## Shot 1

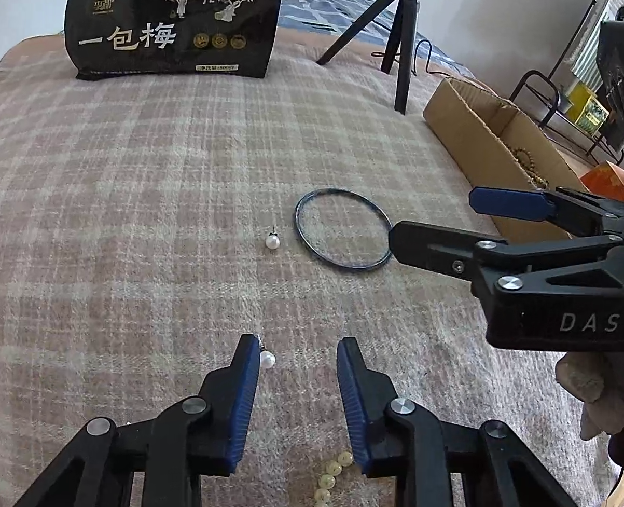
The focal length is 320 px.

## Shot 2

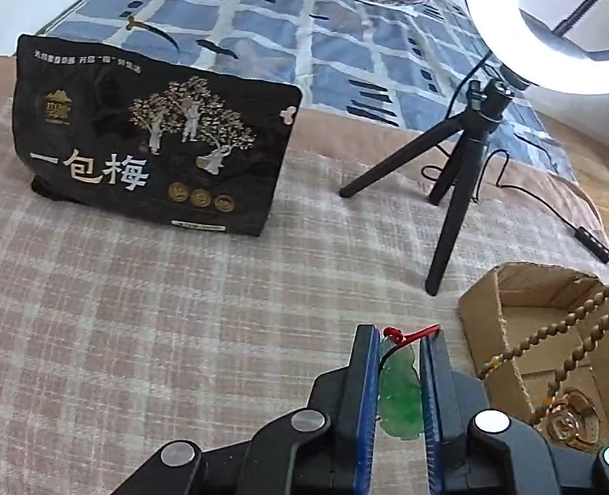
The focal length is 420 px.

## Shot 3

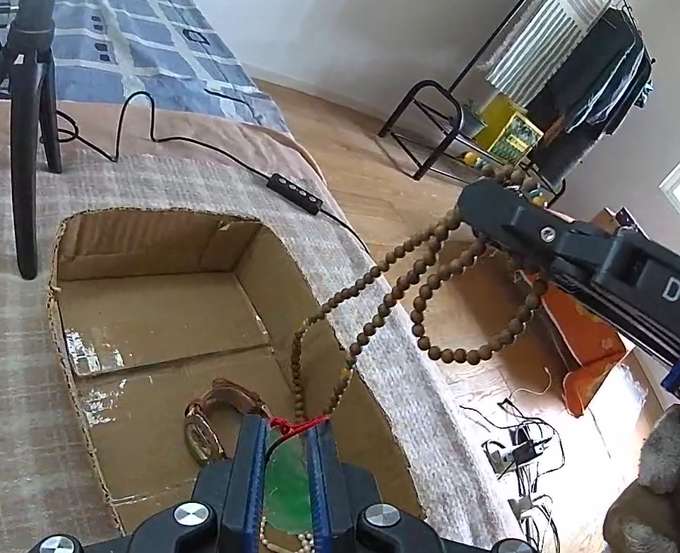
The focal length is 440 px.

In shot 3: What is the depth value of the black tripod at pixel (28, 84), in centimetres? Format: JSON {"answer_cm": 20.6}
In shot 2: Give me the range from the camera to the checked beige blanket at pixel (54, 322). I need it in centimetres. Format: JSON {"answer_cm": 27.2}
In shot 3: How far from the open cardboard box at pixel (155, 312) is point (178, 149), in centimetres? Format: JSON {"answer_cm": 24.5}
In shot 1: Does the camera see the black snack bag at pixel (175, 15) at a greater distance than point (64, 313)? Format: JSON {"answer": true}
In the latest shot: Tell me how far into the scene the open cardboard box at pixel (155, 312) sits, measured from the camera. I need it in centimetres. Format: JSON {"answer_cm": 29.3}
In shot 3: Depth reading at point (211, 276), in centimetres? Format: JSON {"answer_cm": 34.9}
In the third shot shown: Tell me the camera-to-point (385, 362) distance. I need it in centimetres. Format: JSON {"answer_cm": 40.7}
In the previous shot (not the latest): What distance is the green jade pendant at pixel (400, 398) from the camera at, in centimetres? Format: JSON {"answer_cm": 10.8}
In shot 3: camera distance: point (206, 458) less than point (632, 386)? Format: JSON {"answer": true}
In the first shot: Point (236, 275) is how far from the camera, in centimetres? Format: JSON {"answer_cm": 17.5}
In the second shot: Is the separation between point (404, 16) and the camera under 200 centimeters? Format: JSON {"answer": true}
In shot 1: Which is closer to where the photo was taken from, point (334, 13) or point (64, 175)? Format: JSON {"answer": "point (64, 175)"}
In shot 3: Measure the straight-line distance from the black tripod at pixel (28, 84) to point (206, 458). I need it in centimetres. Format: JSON {"answer_cm": 26.6}
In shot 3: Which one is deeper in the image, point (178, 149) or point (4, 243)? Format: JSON {"answer": "point (178, 149)"}
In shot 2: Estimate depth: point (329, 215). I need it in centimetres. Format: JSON {"answer_cm": 41.5}
